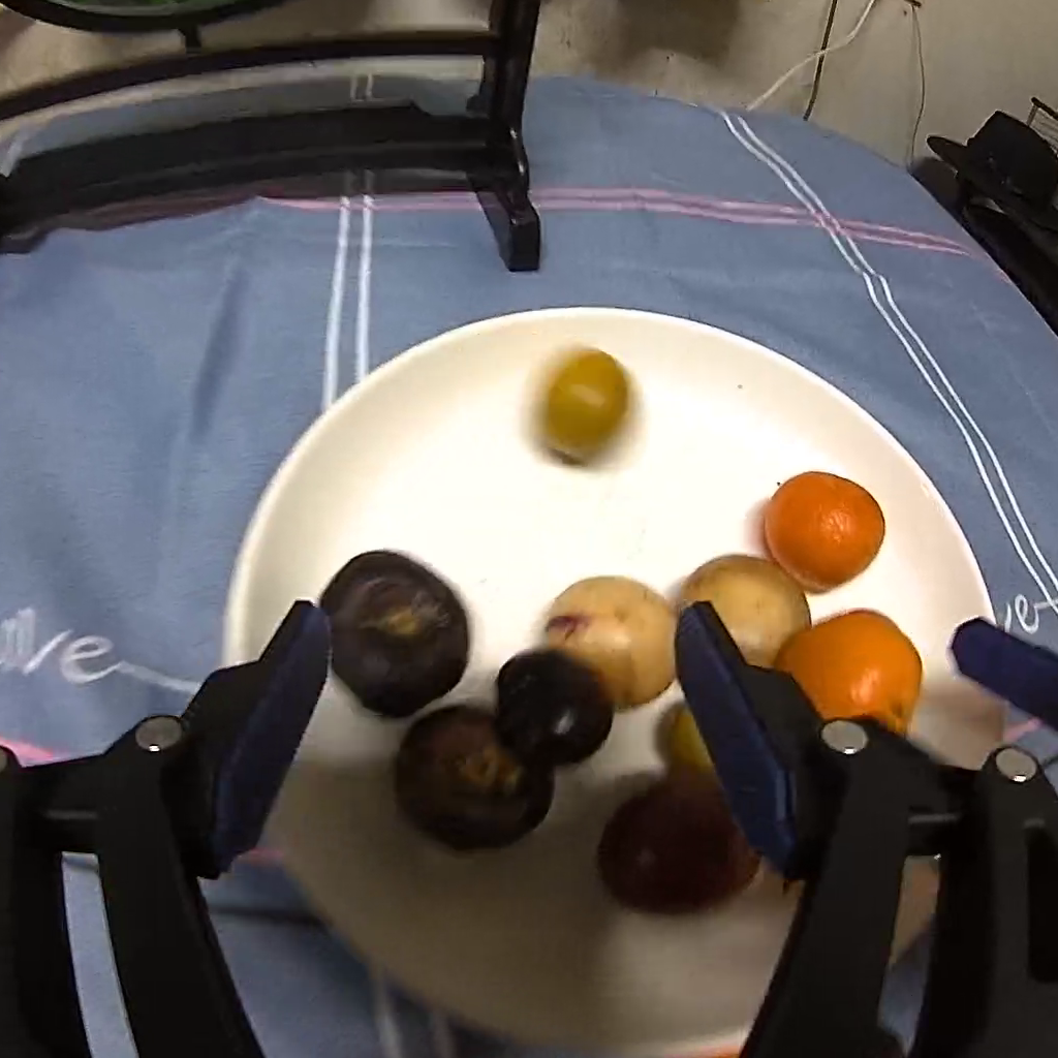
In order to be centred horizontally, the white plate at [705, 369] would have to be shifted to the left.
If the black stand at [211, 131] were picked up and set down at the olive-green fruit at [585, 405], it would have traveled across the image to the right.
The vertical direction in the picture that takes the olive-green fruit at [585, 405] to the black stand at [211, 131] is up.
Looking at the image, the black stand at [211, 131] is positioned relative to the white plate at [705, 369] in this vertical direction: up.
